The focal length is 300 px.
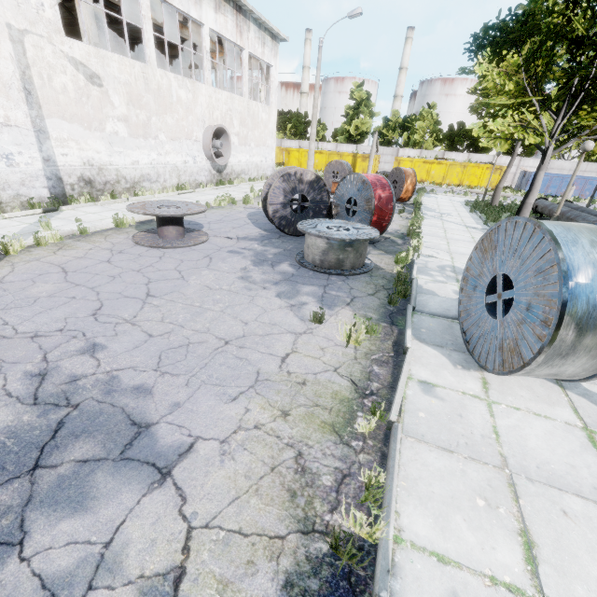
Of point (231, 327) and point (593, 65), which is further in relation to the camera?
point (593, 65)

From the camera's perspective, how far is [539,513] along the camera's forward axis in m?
2.51

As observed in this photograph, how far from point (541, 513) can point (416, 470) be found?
3.29ft

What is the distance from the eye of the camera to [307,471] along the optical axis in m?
2.72

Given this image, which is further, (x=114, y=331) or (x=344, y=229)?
(x=344, y=229)

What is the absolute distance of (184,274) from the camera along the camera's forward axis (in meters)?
6.45

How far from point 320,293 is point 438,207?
1601 centimetres

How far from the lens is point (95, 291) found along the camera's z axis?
5.46 meters

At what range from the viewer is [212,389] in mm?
3527

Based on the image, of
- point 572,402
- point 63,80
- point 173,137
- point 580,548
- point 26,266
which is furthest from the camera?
point 173,137

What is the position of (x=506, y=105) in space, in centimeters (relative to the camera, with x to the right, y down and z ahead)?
(656, -609, 944)

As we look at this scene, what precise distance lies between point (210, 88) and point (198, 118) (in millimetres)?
2019

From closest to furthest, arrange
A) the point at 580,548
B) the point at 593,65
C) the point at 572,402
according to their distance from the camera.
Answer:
the point at 580,548 → the point at 572,402 → the point at 593,65

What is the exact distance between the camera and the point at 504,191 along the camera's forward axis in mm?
31594

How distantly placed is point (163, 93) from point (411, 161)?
2873cm

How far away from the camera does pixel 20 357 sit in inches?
148

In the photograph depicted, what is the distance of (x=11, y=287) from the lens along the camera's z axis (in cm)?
535

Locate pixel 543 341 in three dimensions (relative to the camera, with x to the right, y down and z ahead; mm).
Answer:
(2631, 466, 3207)

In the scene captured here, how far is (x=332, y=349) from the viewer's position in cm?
442

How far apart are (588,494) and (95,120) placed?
16.3m

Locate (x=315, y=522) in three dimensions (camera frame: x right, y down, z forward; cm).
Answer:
(14, 176, 235)

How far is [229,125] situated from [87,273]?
1691 cm

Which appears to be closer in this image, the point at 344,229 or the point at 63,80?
the point at 344,229
